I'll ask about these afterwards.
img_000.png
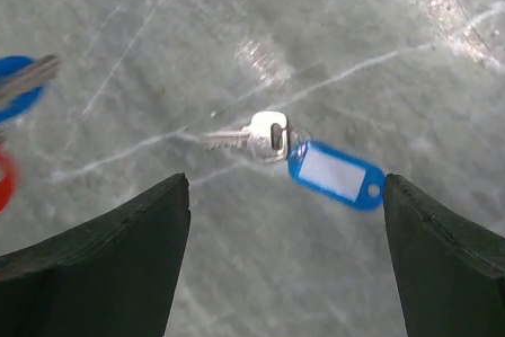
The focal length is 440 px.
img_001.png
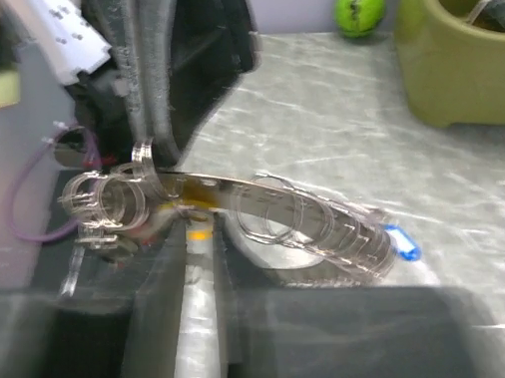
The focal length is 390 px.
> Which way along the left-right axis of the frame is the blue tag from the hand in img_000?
right
